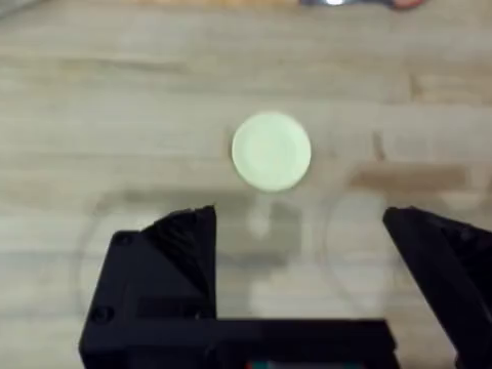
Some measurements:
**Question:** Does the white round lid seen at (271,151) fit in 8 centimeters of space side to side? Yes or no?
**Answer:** No

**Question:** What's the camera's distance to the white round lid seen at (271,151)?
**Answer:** 54.2 centimeters

